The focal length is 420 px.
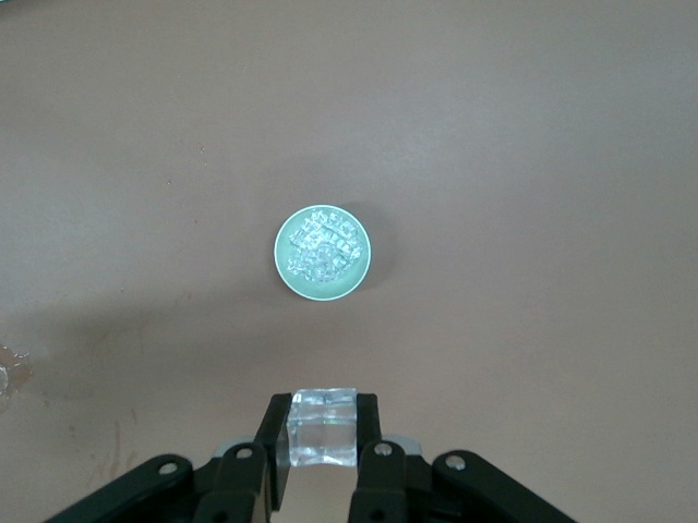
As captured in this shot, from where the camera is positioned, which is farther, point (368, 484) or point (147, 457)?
point (147, 457)

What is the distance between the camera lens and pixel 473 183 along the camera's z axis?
0.619 metres

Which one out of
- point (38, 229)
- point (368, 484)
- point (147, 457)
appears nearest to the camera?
point (368, 484)

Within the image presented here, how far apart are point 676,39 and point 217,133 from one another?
663mm

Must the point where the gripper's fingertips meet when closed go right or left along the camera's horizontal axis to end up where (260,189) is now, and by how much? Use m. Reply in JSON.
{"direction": "left", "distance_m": 0.124}

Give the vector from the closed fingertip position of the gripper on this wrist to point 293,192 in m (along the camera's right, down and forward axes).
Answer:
(-0.074, -0.165, 0.461)

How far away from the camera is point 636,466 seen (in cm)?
68.3

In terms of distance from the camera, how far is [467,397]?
669mm

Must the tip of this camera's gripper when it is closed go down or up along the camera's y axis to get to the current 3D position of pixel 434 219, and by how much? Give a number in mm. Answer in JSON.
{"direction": "up", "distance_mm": 125}

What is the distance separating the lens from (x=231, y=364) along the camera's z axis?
665 mm

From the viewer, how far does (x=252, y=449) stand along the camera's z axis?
117 millimetres

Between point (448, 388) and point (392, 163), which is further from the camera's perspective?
point (448, 388)

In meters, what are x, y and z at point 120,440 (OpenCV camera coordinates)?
(-0.380, 0.292, 0.688)

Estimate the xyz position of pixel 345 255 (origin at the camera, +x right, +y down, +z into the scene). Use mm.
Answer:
(-9, -11, 612)

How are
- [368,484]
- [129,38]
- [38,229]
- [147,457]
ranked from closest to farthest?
[368,484] < [129,38] < [38,229] < [147,457]

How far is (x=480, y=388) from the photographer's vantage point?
0.666 m

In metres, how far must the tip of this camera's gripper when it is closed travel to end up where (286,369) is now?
0.521

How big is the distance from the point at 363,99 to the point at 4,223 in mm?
574

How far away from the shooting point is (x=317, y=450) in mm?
139

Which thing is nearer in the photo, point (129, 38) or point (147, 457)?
point (129, 38)

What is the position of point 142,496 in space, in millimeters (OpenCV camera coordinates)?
(-49, 54, 97)

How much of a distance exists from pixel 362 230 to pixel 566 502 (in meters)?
0.571

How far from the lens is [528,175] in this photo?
61.7 cm

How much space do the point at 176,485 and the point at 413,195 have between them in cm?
55.9

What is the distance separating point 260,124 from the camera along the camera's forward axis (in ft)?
2.006

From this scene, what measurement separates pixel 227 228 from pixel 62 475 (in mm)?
508

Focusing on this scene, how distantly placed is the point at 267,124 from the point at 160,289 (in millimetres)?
299
